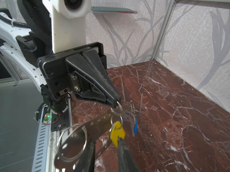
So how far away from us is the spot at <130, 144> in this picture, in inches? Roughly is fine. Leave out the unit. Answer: 14
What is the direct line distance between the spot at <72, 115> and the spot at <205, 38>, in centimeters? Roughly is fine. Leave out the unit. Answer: 78
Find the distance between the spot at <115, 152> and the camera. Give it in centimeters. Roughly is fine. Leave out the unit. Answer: 34
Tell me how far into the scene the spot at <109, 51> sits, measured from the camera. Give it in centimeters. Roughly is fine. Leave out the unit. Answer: 72
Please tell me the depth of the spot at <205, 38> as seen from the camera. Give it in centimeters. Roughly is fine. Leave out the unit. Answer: 58
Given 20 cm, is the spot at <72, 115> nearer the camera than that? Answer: No.
